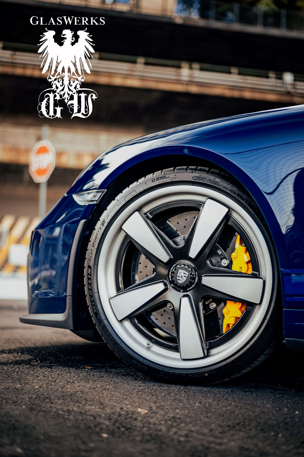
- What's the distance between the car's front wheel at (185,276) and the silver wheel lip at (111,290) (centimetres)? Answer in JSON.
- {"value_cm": 26.0}
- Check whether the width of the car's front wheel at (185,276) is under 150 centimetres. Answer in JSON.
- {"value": true}
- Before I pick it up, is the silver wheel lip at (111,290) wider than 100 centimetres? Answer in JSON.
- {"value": false}
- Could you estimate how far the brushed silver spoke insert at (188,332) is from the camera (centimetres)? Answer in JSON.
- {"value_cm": 192.1}
